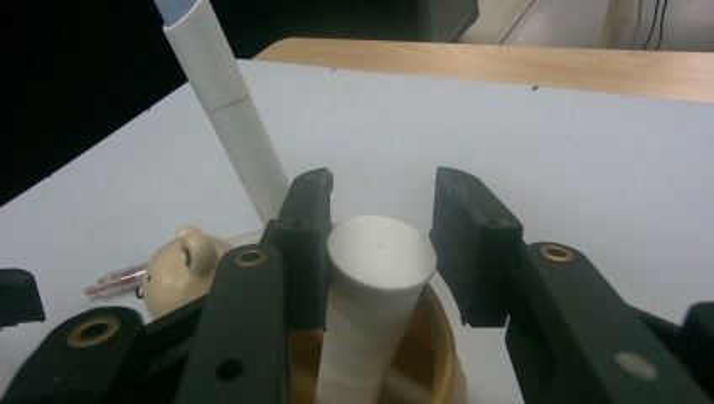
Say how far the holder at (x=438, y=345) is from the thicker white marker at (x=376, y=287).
About 21 mm.

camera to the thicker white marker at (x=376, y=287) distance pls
About 70 mm.

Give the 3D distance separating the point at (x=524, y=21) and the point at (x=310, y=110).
About 1888 mm.

